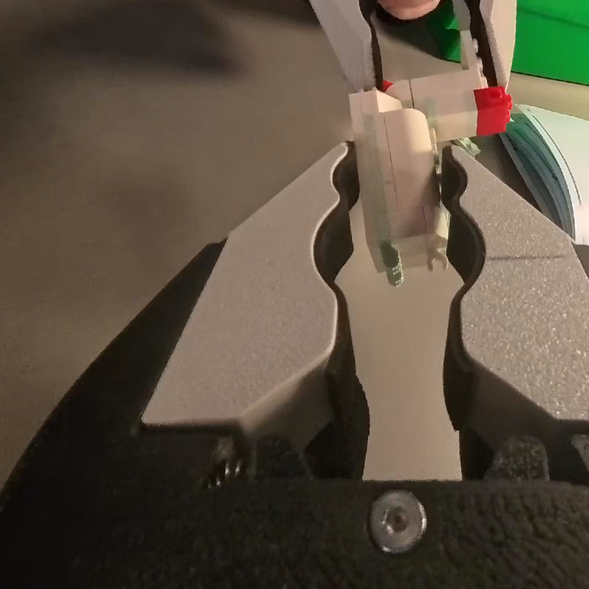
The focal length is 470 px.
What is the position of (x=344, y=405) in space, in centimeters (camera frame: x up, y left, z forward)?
(-3.4, -1.9, 16.5)

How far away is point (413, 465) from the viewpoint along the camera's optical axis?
16.4 cm

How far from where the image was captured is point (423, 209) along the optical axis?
0.12 m

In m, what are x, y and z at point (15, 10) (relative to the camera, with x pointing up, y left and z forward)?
(0.114, 0.107, 0.196)

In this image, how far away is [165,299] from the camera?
0.09m

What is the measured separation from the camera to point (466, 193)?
3.98 inches

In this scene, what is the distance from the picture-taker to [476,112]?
130 millimetres

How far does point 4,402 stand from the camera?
0.479 ft

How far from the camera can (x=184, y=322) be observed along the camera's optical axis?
8.7cm

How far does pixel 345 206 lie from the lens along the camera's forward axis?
108 mm

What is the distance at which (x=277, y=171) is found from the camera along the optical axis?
19.8cm

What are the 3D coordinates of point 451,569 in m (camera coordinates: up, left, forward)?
(-0.026, -0.016, 0.051)
